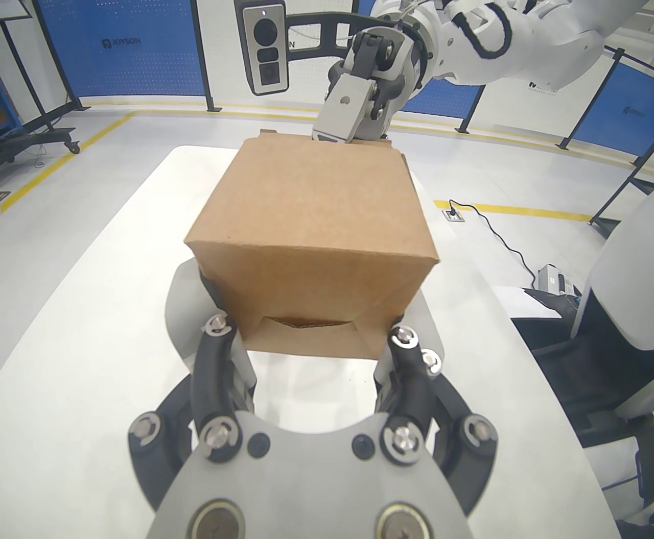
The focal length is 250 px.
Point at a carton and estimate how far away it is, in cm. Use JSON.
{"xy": [311, 204], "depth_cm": 8.9}
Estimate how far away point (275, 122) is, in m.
2.522
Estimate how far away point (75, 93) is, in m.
2.422
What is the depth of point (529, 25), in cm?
22.4
